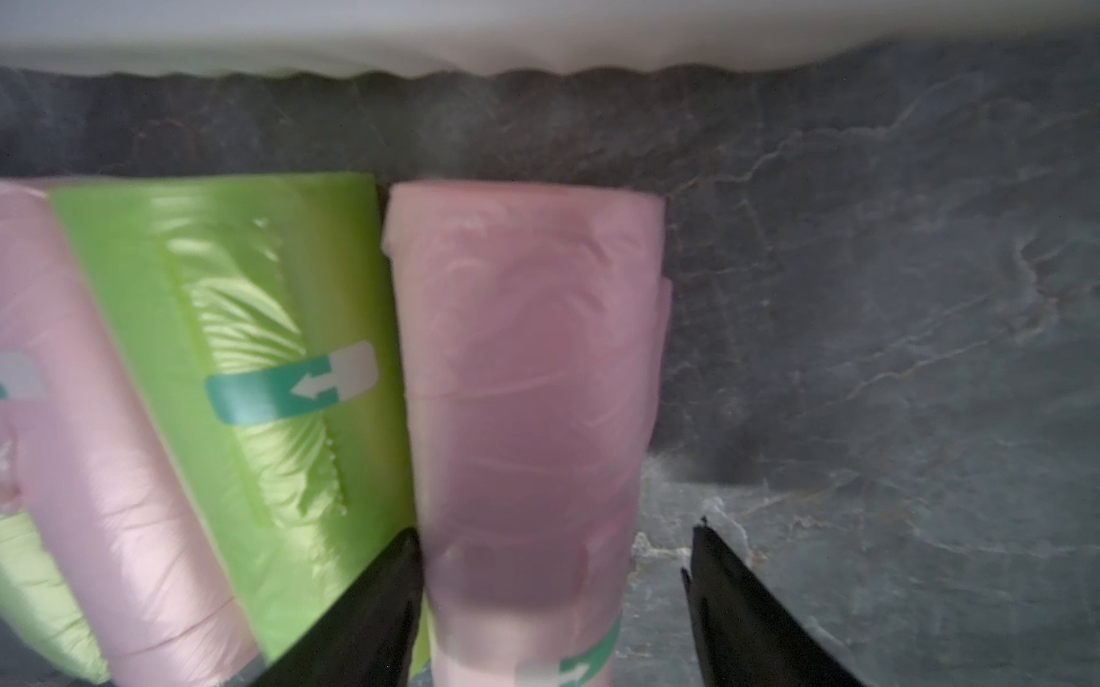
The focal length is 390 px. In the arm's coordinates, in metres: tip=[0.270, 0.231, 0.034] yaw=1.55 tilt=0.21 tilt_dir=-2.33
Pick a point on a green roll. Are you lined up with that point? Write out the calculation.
Green roll: at (238, 270)
Spot straight below the gripper: (553, 556)
Offset right in the image ≈ -0.051 m
Offset up in the image ≈ 0.067 m
Image right, in the arm's axes = (cos(yaw), sin(yaw)) = (cos(1.55), sin(1.55)) = (0.021, 1.000)
Image up, in the arm's axes = (-sin(yaw), cos(yaw)) = (-1.000, 0.021)
Move = offset right * image right + offset up * image up = -0.051 * (0.021, 1.000) + 0.067 * (-1.000, 0.021) = (-0.068, -0.050) m
New position = tip + move = (0.270, 0.231) + (-0.068, -0.050) = (0.202, 0.181) m
Distance to move = sqrt((-0.068)^2 + (-0.050)^2) = 0.084 m
Lined up (within 0.02 m)? 0.084 >= 0.02, so no
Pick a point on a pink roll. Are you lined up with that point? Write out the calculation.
Pink roll: at (105, 499)
Spot straight below the gripper: (553, 556)
Offset right in the image ≈ -0.098 m
Offset up in the image ≈ 0.018 m
Image right, in the arm's axes = (cos(yaw), sin(yaw)) = (cos(1.55), sin(1.55)) = (0.021, 1.000)
Image up, in the arm's axes = (-sin(yaw), cos(yaw)) = (-1.000, 0.021)
Move = offset right * image right + offset up * image up = -0.098 * (0.021, 1.000) + 0.018 * (-1.000, 0.021) = (-0.020, -0.098) m
New position = tip + move = (0.270, 0.231) + (-0.020, -0.098) = (0.250, 0.133) m
Distance to move = sqrt((-0.020)^2 + (-0.098)^2) = 0.100 m
Lined up (within 0.02 m)? 0.100 >= 0.02, so no
